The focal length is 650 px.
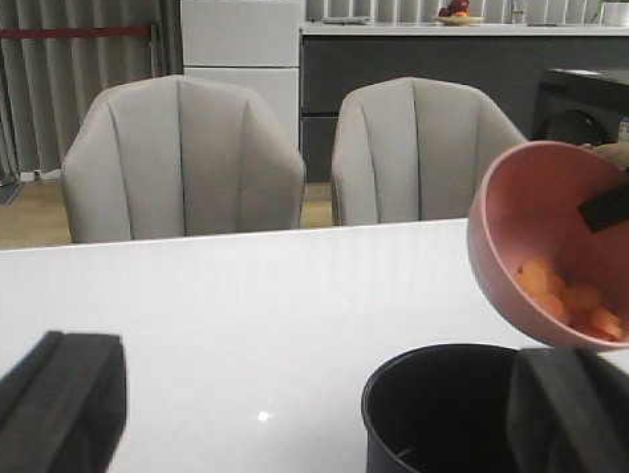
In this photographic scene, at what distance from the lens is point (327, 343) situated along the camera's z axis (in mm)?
663

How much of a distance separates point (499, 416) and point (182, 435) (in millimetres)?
248

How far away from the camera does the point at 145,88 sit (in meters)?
1.280

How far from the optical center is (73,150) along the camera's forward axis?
118.2 cm

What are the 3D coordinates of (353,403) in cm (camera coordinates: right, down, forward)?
(3.4, 14.4, 56.7)

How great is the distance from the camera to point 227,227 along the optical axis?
1.324 m

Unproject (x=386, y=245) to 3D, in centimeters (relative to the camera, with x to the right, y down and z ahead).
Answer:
(10.1, 1.2, 91.5)

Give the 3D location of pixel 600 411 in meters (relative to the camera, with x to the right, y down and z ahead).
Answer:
(0.040, 0.024, 0.091)

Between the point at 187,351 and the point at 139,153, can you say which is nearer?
the point at 187,351

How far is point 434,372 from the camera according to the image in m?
0.495

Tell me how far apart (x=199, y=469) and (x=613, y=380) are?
444 millimetres

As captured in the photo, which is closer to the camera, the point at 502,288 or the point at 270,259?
the point at 502,288

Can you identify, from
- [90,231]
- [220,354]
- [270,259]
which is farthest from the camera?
[90,231]

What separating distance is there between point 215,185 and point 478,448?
907mm

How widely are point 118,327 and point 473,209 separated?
17.31 inches

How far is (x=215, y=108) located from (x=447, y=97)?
19.35 inches

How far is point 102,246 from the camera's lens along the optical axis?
0.891 metres

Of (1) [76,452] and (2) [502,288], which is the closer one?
(1) [76,452]

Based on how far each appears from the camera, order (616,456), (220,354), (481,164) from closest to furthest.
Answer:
1. (616,456)
2. (220,354)
3. (481,164)

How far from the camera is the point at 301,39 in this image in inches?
111.47

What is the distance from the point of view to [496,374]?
0.484m

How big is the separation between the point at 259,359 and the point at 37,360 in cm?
54.7

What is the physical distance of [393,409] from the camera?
19.12 inches
